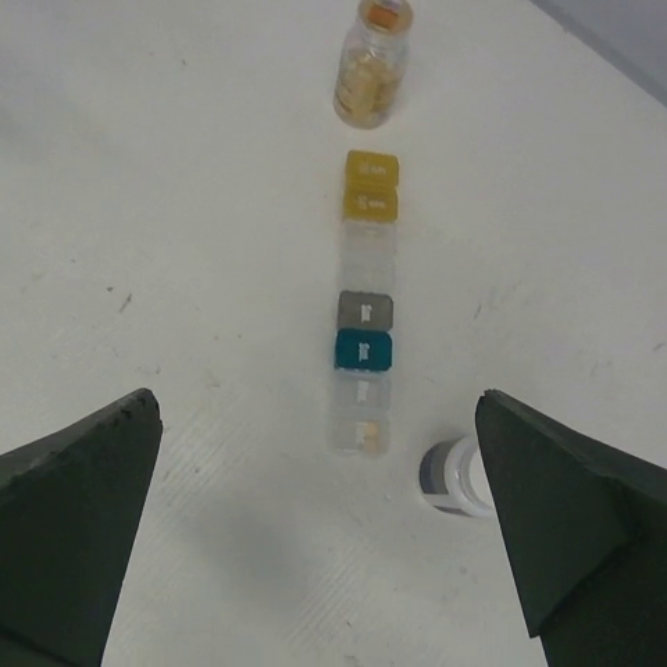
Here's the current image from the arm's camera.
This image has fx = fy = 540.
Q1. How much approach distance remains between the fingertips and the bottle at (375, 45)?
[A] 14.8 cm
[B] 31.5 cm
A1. B

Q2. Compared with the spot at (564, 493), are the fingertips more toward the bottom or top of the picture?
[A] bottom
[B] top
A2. B

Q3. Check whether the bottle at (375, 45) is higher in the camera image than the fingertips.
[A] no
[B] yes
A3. B

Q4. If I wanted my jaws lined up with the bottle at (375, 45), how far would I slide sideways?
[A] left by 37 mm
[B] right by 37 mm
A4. B

